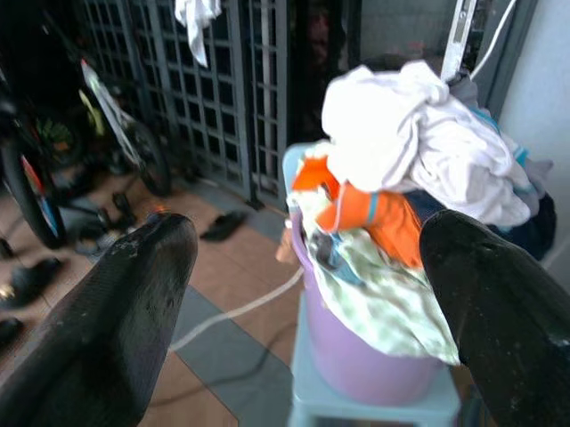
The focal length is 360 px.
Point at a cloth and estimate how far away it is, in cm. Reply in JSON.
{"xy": [404, 137], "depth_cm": 37.7}
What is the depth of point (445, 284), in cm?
8.9
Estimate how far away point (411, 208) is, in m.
0.427
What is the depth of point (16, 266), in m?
1.308
